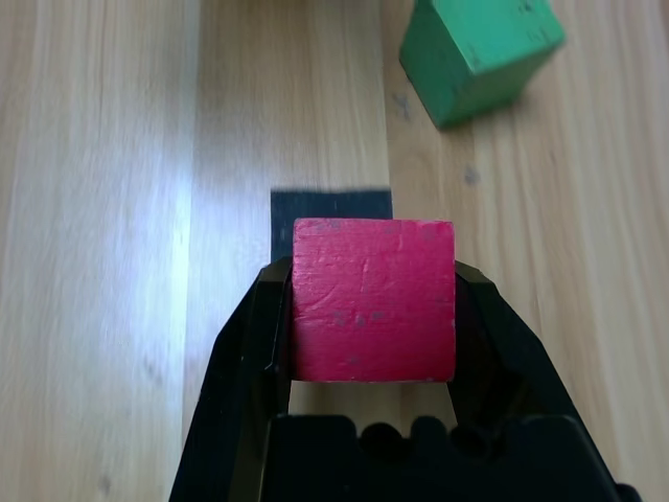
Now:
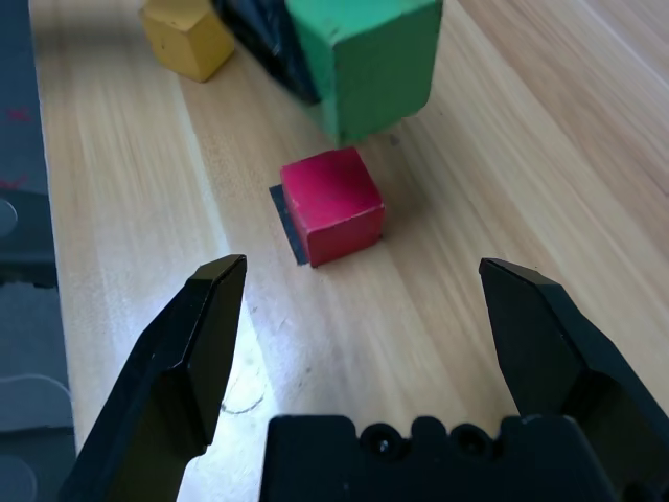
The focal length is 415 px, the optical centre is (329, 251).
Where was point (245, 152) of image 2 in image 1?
[253, 111]
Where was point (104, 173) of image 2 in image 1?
[50, 79]
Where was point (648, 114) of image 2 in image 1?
out of view
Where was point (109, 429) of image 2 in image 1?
on the gripper
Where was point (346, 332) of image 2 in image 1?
hidden
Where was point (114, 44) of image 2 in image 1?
out of view
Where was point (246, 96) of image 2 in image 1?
[282, 22]
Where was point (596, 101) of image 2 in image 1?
out of view
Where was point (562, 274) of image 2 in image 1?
[606, 439]
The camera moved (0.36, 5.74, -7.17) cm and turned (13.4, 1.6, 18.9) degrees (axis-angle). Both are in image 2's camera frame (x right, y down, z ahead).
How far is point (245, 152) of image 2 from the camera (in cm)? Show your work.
In image 1: (253, 111)
Lens distortion: small
Without the rotation = (253, 111) rotated by (-13.4, -1.6, -18.9) degrees = (220, 243)
Disparity in y = 243 − 152 = 91 px
Pixels from centre = 243 − 251 = -8 px
Depth = (focal length × move down − pixels from centre × move ahead) / disparity = (415 × 5.74 − (-8) × (-7.17)) / 91 = (2382.1 − 57.36) / 91 = 2324.74 / 91 = 25.5 cm
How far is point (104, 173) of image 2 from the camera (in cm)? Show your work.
In image 1: (50, 79)
Lens distortion: small
Without the rotation = (50, 79) rotated by (-13.4, -1.6, -18.9) degrees = (20, 277)
Disparity in y = 277 − 173 = 104 px
Pixels from centre = 277 − 251 = 26 px
Depth = (focal length × move down − pixels from centre × move ahead) / disparity = (415 × 5.74 − 26 × (-7.17)) / 104 = (2382.1 − (-186.42)) / 104 = 2568.52 / 104 = 24.7 cm
